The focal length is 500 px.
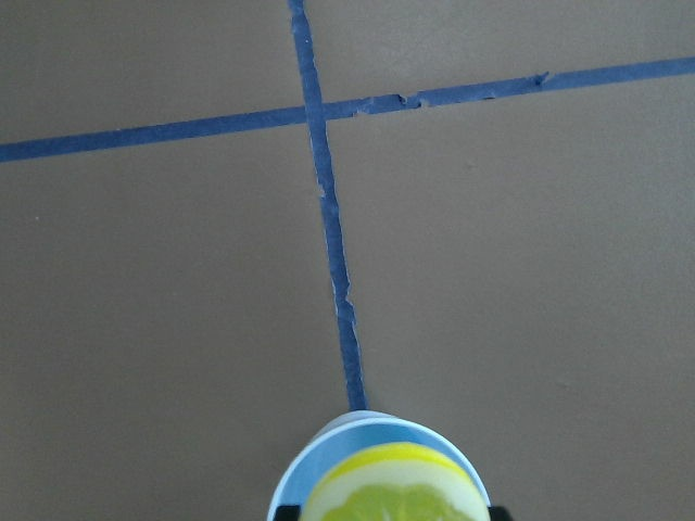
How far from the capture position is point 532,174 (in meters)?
0.276

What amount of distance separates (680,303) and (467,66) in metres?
0.174

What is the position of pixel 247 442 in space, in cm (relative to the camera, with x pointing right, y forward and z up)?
(-5.1, 25.0, -9.1)

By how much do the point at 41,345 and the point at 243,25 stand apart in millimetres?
200

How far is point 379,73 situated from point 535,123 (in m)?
0.091

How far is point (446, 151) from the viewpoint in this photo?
0.903 feet

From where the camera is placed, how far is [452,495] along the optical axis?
132 millimetres

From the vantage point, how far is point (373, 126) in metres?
0.275

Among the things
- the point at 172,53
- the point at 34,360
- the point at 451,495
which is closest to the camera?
the point at 451,495

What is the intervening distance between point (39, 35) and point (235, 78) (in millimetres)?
109

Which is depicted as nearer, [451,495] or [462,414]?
[451,495]

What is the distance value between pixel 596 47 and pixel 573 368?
0.599 feet

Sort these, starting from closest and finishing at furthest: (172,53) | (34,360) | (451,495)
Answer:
(451,495) < (34,360) < (172,53)

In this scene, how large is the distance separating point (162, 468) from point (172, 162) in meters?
0.156

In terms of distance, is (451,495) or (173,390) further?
(173,390)

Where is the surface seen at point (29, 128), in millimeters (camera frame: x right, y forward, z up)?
(-169, 265, 69)

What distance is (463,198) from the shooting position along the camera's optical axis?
0.272m

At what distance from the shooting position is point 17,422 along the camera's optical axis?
24.6 cm

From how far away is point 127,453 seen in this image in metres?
0.246

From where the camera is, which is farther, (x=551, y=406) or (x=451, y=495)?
(x=551, y=406)

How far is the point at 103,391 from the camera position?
0.820ft

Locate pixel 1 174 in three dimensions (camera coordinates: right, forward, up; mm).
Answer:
(-182, 262, 44)

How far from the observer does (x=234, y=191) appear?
0.266m
